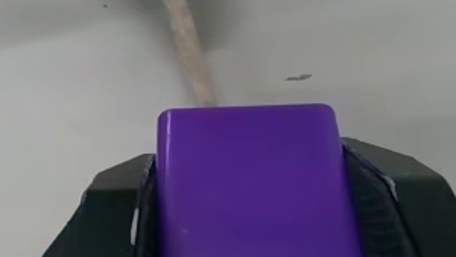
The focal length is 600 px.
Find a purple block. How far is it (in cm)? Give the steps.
Position in the image: (259, 239)
Opposite edges: (160, 226), (354, 219)
Span in the image = sqrt((354 - 160)^2 + (226 - 219)^2) = 194 px
Actual span ≈ 2.6 cm
Depth = focal length * actual span / span in the image = 600 * 2.6 / 194 = 8.0 cm
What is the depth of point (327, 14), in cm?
13.9
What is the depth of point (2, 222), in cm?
11.6
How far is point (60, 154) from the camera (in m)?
0.123
